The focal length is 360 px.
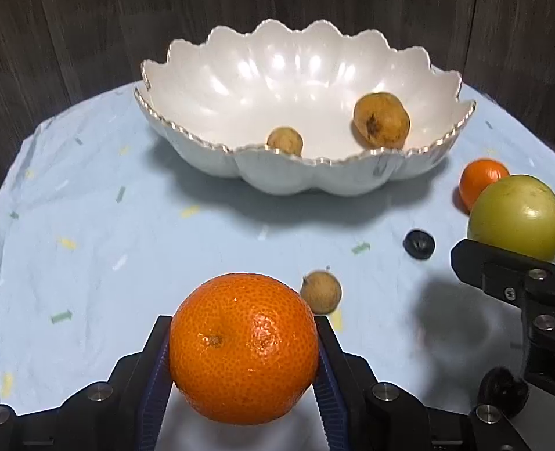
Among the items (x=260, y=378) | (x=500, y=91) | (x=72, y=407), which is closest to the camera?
(x=72, y=407)

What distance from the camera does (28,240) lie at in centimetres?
21.7

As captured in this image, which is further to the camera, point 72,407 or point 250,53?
point 250,53

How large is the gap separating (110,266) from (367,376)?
181 millimetres

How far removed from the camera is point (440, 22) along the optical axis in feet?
1.447

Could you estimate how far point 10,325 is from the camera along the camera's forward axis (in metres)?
0.169

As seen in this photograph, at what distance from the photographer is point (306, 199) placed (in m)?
0.256

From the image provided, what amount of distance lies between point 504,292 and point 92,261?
0.747 ft

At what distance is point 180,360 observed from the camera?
0.293 ft

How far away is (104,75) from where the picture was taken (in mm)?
437

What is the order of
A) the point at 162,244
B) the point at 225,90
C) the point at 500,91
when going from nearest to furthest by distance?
1. the point at 162,244
2. the point at 225,90
3. the point at 500,91

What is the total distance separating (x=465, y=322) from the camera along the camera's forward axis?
18.4cm

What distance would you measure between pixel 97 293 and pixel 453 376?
210 mm

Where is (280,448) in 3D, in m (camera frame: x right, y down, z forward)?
(0.003, 0.101, 0.139)

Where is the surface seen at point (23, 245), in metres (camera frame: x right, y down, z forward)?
(-0.185, 0.014, 0.213)

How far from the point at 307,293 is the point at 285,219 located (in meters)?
0.070

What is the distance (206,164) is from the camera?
0.721 ft

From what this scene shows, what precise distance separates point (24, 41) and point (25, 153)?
172 millimetres

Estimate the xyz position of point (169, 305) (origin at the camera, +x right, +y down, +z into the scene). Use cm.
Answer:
(-6.1, 4.5, 19.2)

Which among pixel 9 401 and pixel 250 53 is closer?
pixel 9 401

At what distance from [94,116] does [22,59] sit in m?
0.146

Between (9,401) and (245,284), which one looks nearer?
(245,284)

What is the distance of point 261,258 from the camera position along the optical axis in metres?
0.219
